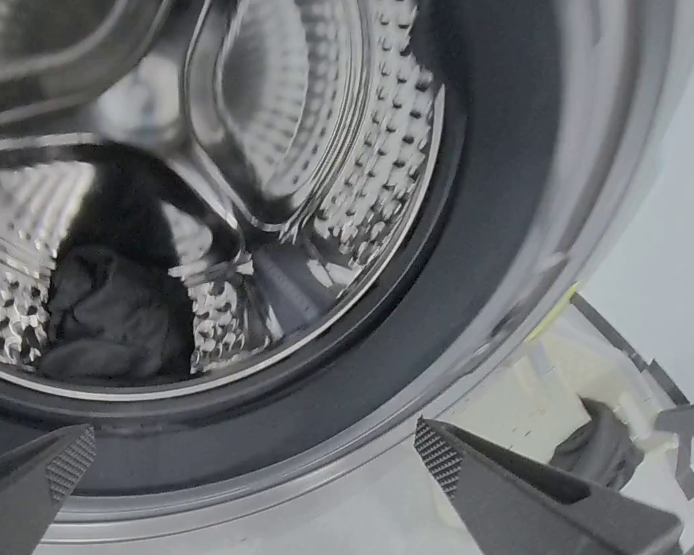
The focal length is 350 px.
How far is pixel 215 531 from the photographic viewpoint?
30.3cm

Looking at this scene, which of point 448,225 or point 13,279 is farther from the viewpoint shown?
point 13,279

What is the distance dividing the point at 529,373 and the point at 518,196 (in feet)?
1.594

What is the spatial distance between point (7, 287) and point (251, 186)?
30.5 cm

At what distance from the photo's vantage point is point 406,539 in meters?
0.541

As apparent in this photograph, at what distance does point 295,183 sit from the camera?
1.390 ft

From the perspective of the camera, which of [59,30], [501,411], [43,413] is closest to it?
[43,413]

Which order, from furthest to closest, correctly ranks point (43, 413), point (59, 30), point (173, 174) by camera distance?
point (173, 174), point (59, 30), point (43, 413)

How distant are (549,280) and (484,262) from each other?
0.217 feet

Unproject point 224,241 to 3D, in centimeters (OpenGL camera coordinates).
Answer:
(-15.9, 4.8, -43.4)

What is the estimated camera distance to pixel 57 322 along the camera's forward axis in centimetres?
26.7

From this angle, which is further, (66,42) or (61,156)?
(61,156)

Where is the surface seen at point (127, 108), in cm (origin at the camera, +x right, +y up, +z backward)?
(-19.4, 15.8, -25.3)

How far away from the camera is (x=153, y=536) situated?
20.8 cm

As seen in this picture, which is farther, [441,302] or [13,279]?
[13,279]

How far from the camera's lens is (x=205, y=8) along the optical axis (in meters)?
0.233

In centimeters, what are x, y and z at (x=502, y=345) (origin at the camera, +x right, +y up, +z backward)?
(10.6, -4.6, -23.5)

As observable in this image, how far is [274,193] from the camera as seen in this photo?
1.363 feet

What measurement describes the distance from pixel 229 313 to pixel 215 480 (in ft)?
0.819

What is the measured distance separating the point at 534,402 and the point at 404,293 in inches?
16.53

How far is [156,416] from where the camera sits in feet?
0.686

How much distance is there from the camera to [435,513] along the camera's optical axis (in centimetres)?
61.0

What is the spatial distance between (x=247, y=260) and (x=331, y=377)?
0.871 ft
